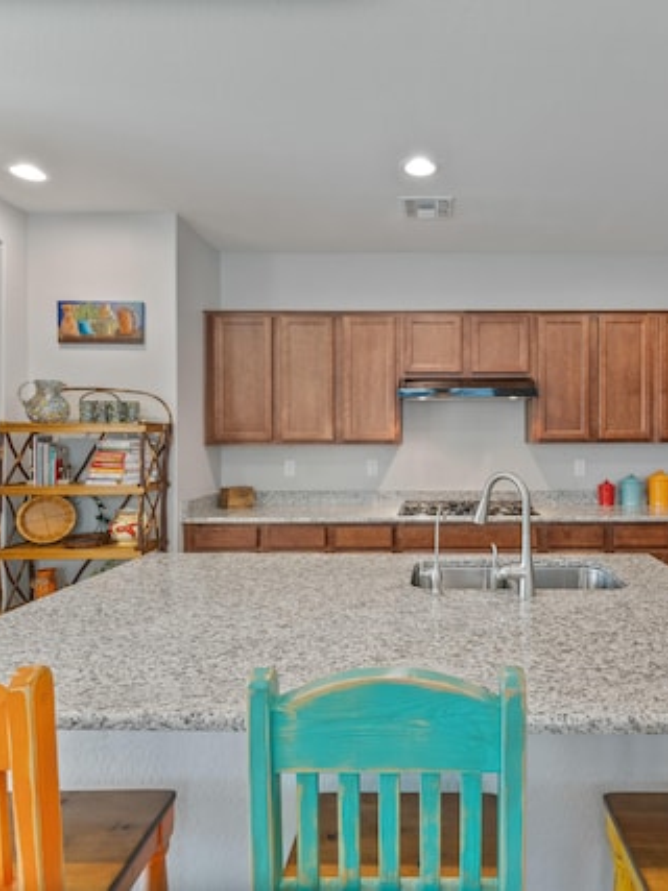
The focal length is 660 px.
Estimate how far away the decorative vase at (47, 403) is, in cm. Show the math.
Edge pixels: (19, 401), (68, 401)
Real size ≈ 24.8 cm
Size in the image = 68 - 19 = 49 px
Distance from the camera = focal length * real size / size in the image = 660 * 24.8 / 49 = 334.0 cm
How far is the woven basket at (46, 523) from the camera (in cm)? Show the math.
Edge pixels: (15, 520), (77, 520)
Real size ≈ 32.1 cm
Size in the image = 77 - 15 = 62 px
Distance from the camera = focal length * real size / size in the image = 660 * 32.1 / 62 = 341.7 cm
